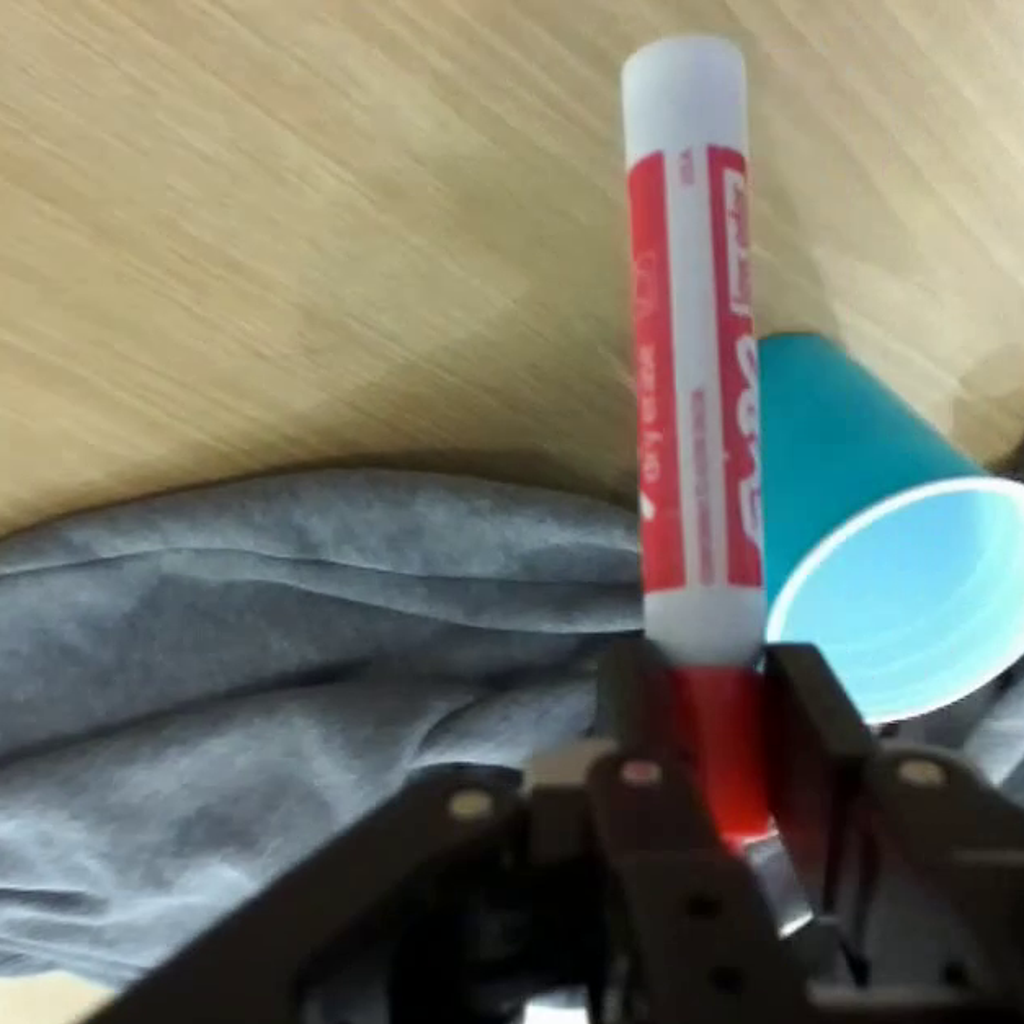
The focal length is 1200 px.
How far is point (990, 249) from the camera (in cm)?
41.2
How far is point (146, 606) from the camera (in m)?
0.43
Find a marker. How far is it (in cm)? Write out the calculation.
Position in the image: (698, 376)
Edges: (637, 444), (758, 439)
Span in pixels = sqrt((758 - 637)**2 + (444 - 439)**2) = 121 px
Real span ~ 1.7 cm
Distance = focal length * real span / span in pixels = 1200 * 1.7 / 121 = 16.9 cm
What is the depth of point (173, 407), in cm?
39.6
